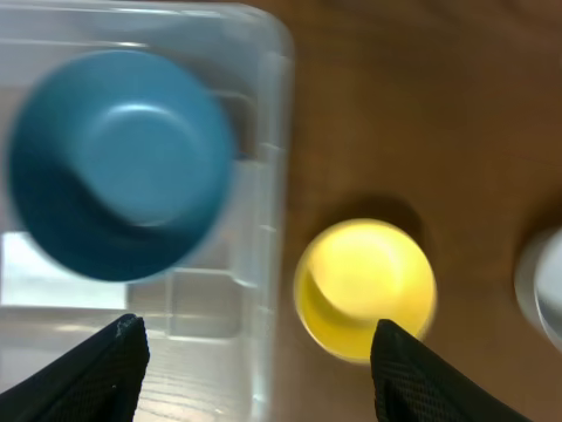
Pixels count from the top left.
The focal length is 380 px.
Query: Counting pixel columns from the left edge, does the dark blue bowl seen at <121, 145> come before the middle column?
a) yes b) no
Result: a)
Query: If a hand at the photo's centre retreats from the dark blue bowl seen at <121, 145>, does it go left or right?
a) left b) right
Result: b)
